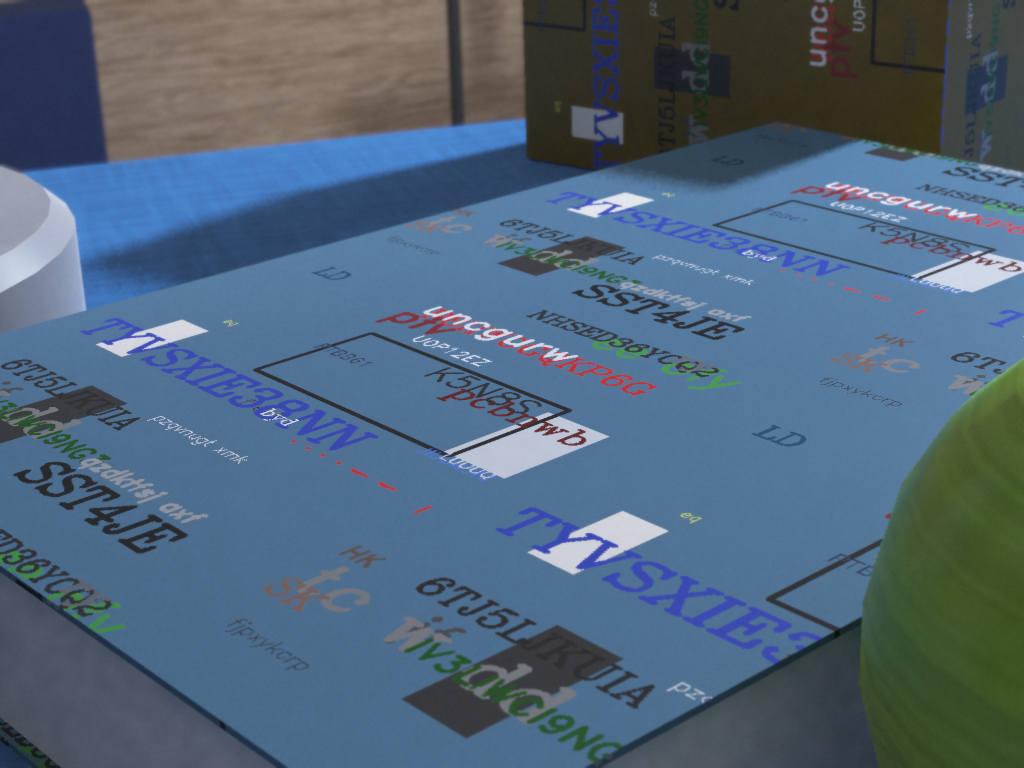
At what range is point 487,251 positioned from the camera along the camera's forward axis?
0.33 m

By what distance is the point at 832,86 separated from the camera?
0.43m

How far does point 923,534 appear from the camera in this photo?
169 mm

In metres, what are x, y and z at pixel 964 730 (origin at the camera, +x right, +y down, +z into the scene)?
(0.039, 0.030, 0.159)

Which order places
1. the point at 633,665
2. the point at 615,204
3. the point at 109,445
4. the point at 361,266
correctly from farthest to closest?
the point at 615,204
the point at 361,266
the point at 109,445
the point at 633,665

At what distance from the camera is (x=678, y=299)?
0.30 m

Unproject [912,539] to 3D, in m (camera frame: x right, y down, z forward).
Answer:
(0.037, 0.015, 0.171)

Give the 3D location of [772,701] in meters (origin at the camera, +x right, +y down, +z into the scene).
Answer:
(0.028, 0.034, 0.198)

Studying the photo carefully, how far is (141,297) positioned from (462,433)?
0.277ft

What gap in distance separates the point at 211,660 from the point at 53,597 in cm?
2.6

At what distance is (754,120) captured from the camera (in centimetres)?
45.1

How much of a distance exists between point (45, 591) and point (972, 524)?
109 millimetres

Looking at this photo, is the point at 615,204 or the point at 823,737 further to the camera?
the point at 615,204

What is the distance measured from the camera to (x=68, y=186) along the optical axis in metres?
0.49

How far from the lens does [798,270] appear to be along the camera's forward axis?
316 mm

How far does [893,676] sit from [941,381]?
0.342 feet

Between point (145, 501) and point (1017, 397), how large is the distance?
0.12 metres

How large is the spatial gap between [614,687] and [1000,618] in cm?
4.7

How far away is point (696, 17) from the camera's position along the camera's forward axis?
0.45 metres

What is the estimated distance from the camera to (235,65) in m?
3.10

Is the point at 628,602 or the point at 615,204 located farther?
the point at 615,204

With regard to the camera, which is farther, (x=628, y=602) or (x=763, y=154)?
(x=763, y=154)

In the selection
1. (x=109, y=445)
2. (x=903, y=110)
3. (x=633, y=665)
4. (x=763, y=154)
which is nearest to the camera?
(x=633, y=665)
